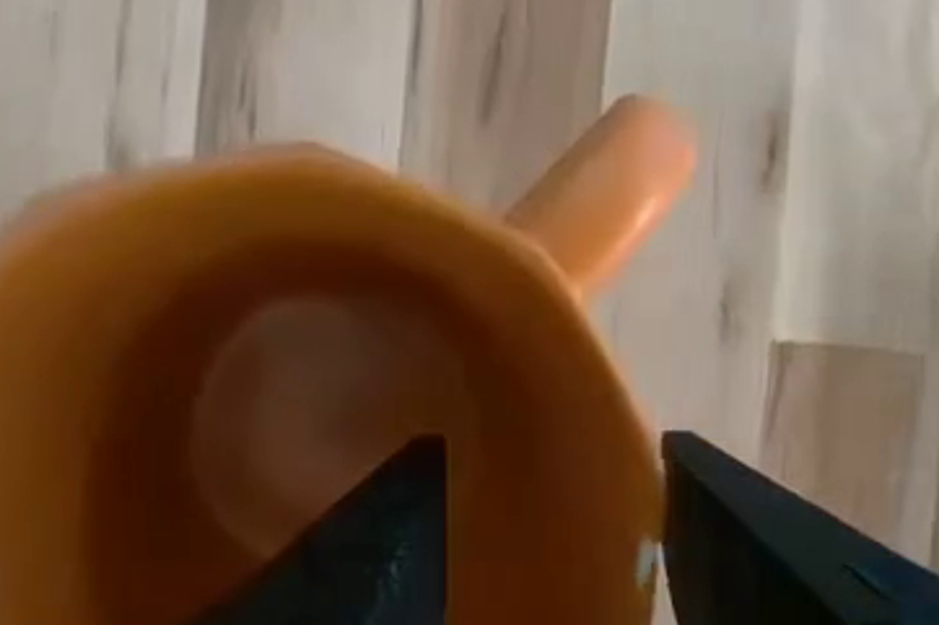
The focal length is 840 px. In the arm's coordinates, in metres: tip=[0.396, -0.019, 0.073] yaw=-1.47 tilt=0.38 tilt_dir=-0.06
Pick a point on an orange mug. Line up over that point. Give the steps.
Orange mug: at (242, 315)
Where the gripper would land: (561, 468)
Error right in the picture ≈ -0.048 m
Error up in the picture ≈ 0.020 m
Picture right, in the arm's axes = (cos(yaw), sin(yaw)) = (cos(-1.47), sin(-1.47)) = (0.101, -0.995)
Picture up, in the arm's axes = (-sin(yaw), cos(yaw)) = (0.995, 0.101)
Move = error right * picture right + error up * picture up = -0.048 * (0.101, -0.995) + 0.020 * (0.995, 0.101) = (0.015, 0.050) m
Goal = tip + move = (0.396, -0.019) + (0.015, 0.050) = (0.411, 0.031) m
Length of the move = sqrt(0.015^2 + 0.050^2) = 0.052 m
Lined up before the move (within 0.02 m)? 0.052 >= 0.02, so no
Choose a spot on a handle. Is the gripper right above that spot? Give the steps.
Handle: at (587, 211)
Where the gripper would land: (561, 468)
Error right in the picture ≈ 0.003 m
Error up in the picture ≈ 0.033 m
Picture right, in the arm's axes = (cos(yaw), sin(yaw)) = (cos(-1.47), sin(-1.47)) = (0.101, -0.995)
Picture up, in the arm's axes = (-sin(yaw), cos(yaw)) = (0.995, 0.101)
Move = error right * picture right + error up * picture up = 0.003 * (0.101, -0.995) + 0.033 * (0.995, 0.101) = (0.033, 0.000) m
Goal = tip + move = (0.396, -0.019) + (0.033, 0.000) = (0.429, -0.019) m
Length of the move = sqrt(0.033^2 + 0.000^2) = 0.033 m
Lined up (within 0.02 m)? 0.033 >= 0.02, so no
